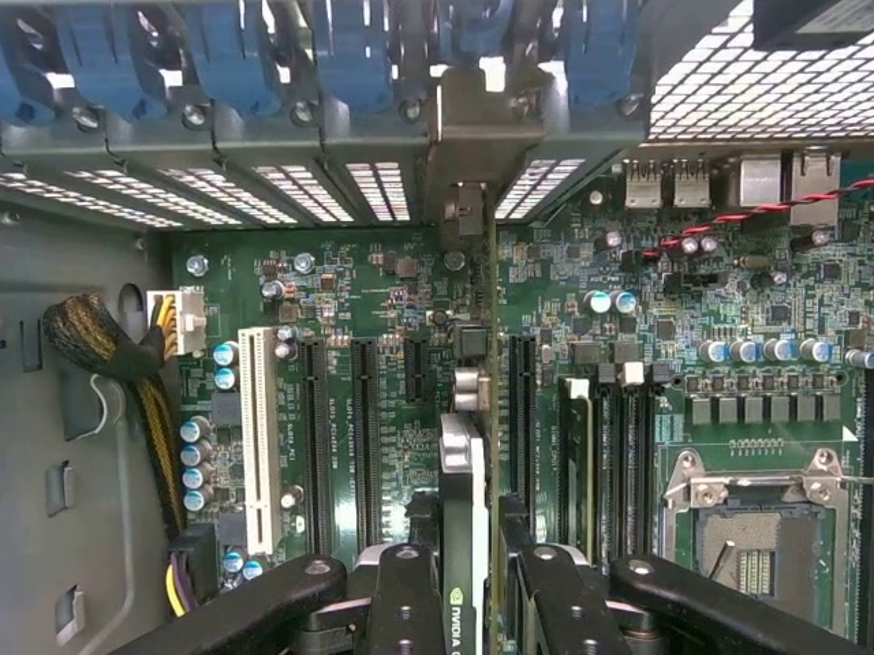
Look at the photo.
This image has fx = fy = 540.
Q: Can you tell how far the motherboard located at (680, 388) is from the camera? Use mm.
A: 214 mm
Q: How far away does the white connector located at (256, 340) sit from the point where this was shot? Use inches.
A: 8 in
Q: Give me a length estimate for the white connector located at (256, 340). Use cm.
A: 9 cm
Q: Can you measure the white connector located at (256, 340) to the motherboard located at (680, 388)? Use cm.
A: 17 cm
